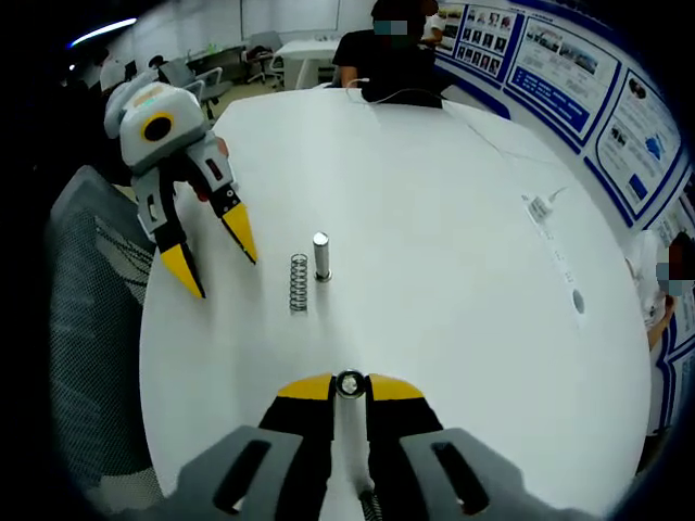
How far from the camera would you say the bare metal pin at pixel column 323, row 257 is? About 7.0 inches.
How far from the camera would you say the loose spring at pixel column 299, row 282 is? About 8.2 inches.
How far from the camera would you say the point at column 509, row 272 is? About 9.3 inches.
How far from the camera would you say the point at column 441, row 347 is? About 7.4 inches.
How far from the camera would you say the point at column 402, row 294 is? About 8.4 inches.
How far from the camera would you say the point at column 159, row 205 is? About 5.3 inches.
